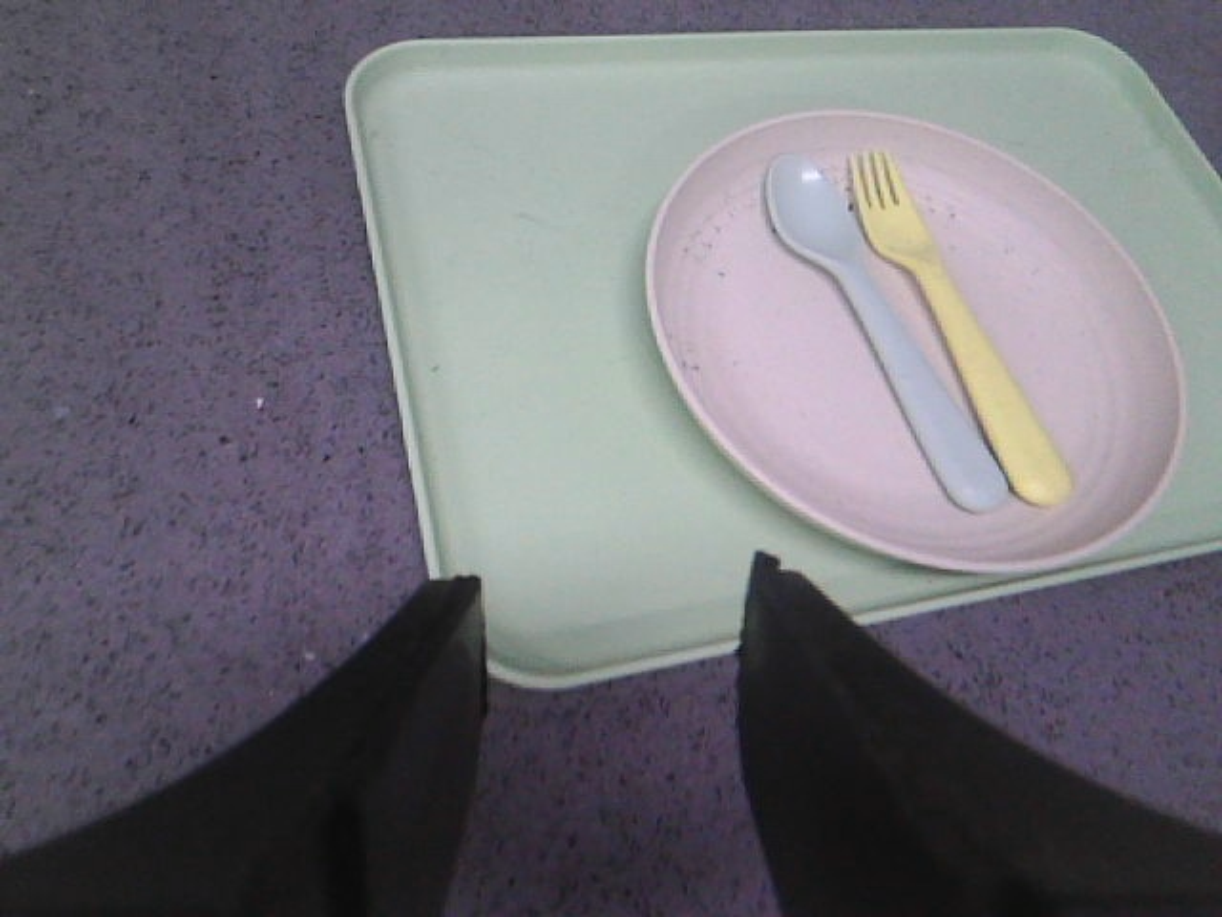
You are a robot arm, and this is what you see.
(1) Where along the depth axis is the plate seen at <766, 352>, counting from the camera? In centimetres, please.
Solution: about 34.3 cm
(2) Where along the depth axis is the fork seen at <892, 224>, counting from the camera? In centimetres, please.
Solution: about 38.1 cm
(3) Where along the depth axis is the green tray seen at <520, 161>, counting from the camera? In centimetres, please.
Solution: about 37.1 cm
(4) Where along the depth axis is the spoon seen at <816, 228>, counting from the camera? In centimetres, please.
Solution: about 36.6 cm
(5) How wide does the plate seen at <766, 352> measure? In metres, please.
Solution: about 0.194 m
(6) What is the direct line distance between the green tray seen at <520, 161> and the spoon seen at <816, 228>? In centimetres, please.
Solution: about 11.9 cm
